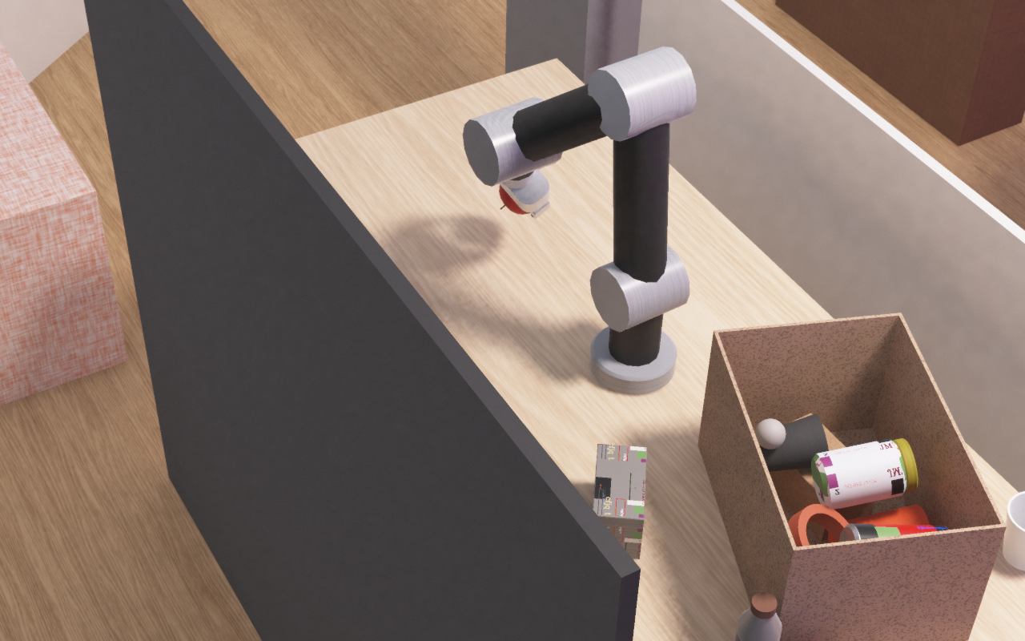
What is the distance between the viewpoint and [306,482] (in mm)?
2279

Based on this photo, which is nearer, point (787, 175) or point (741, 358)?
point (741, 358)

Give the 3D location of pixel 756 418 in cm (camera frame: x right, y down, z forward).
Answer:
(34.2, 13.7, 231.3)

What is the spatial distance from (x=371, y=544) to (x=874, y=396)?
29.35 inches

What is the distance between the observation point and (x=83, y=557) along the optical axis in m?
3.068

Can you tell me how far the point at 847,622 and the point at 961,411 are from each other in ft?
2.420

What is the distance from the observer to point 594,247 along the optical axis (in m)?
2.655

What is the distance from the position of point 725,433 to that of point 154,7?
36.76 inches

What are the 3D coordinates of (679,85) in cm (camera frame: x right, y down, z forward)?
(21.5, -30.3, 213.0)

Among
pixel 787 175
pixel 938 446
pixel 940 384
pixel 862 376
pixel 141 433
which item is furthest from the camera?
pixel 141 433

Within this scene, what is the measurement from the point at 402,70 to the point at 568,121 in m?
2.147

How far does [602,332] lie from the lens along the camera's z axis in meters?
2.455

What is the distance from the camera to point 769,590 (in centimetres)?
202.9

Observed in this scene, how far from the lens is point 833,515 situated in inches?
82.42

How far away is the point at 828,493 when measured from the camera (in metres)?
2.083

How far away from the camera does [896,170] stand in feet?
8.521

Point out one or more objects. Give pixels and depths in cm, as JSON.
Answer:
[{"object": "box", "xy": [621, 493], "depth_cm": 216.0}, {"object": "jar", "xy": [864, 473], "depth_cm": 208.0}]

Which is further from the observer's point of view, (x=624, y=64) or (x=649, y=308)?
(x=649, y=308)
